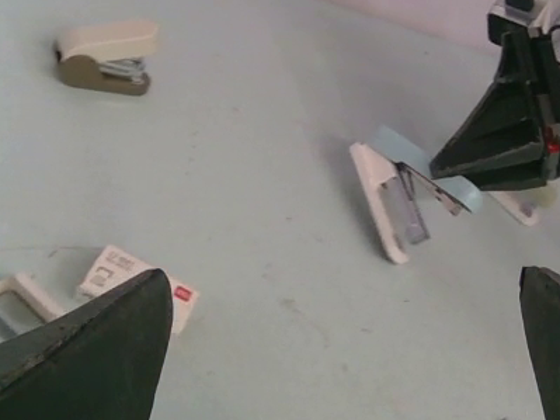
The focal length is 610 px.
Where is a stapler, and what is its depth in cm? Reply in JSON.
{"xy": [101, 51], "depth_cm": 40.1}
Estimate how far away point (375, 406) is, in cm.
35.8
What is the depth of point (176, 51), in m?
0.502
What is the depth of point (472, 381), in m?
0.416
